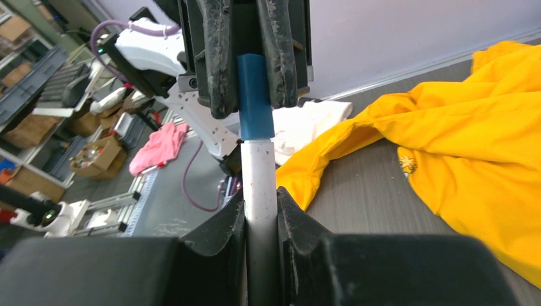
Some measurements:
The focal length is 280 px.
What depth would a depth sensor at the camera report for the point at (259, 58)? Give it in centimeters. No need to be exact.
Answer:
Depth: 10 cm.
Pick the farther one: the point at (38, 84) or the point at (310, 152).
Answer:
Farther: the point at (38, 84)
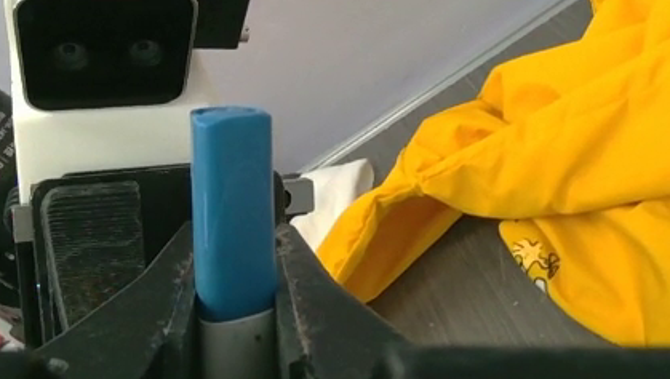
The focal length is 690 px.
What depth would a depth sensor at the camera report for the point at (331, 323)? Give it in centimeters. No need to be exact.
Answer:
Depth: 9 cm.
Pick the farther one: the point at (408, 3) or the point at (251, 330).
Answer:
Farther: the point at (408, 3)
